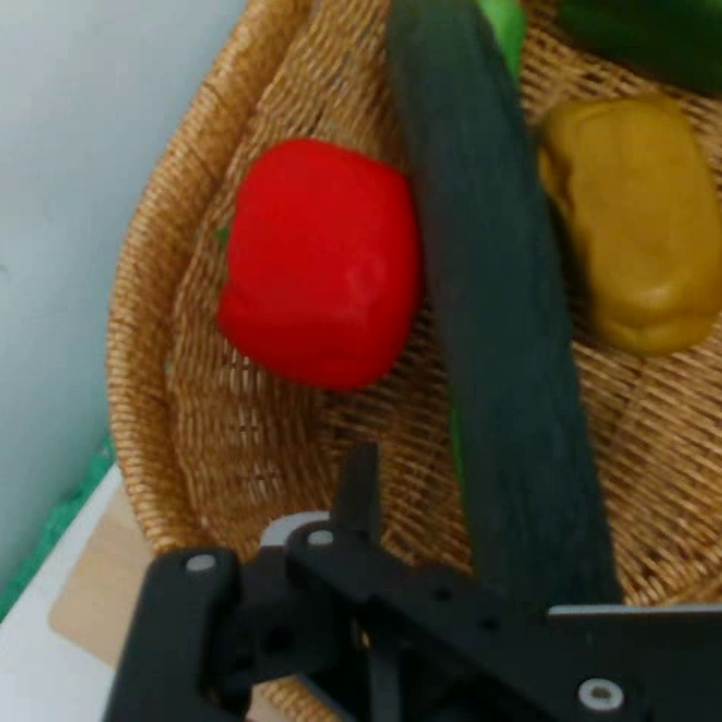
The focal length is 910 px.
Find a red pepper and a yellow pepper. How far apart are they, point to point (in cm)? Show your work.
Red pepper: at (324, 263), depth ≈ 27.5 cm
Yellow pepper: at (638, 224), depth ≈ 28.1 cm
Difference across the image ≈ 9.7 cm
Depth difference = 28.1 - 27.5 = 0.6 cm
Total distance = √(difference across the image² + depth difference²) = √(9.7² + 0.6²) = 9.7 cm
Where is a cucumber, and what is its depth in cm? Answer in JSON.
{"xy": [495, 330], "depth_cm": 24.4}
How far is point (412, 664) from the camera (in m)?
0.115
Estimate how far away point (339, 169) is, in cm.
28.2
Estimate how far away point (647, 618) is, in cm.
11.7
